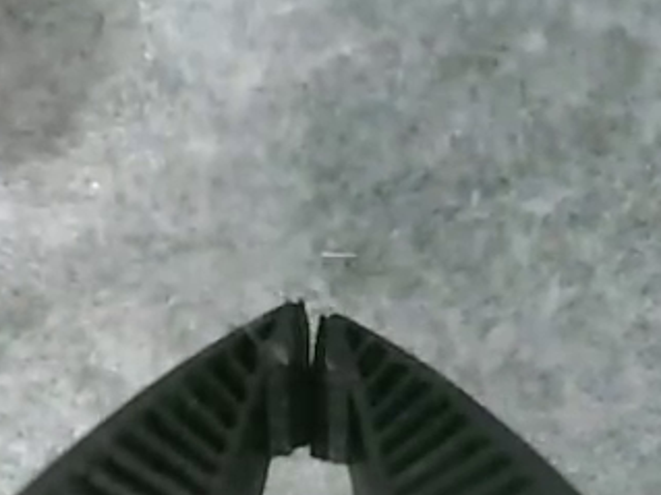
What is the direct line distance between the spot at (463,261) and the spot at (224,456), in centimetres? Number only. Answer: 4.8
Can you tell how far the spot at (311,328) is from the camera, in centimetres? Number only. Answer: 14.0
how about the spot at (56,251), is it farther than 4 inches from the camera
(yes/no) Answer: Yes
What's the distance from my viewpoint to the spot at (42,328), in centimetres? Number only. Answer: 14.0
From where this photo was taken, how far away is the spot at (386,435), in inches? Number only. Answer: 4.2
